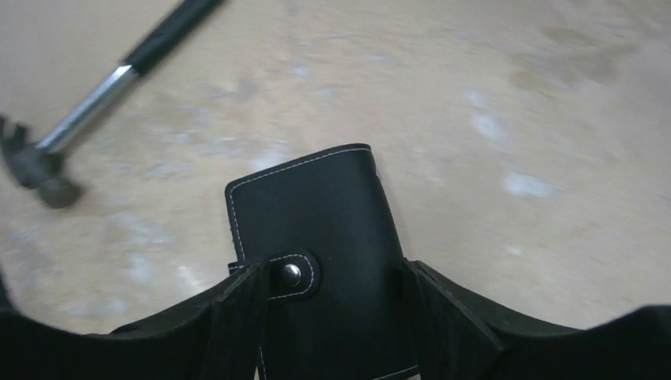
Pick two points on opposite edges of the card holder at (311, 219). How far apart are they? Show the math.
Real span ~ 5.9 cm
Opposite edges: (271, 290), (401, 254)
Apparent span = sqrt((401 - 271)**2 + (290 - 254)**2) = 135 px
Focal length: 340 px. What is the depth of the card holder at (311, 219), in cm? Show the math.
Distance = focal length * real span / apparent span = 340 * 5.9 / 135 = 14.9 cm
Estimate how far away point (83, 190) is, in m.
0.194
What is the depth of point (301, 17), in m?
0.218
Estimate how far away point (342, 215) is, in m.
0.153
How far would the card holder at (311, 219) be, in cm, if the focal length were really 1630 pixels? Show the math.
Distance = focal length * real span / apparent span = 1630 * 5.9 / 135 = 71.2 cm
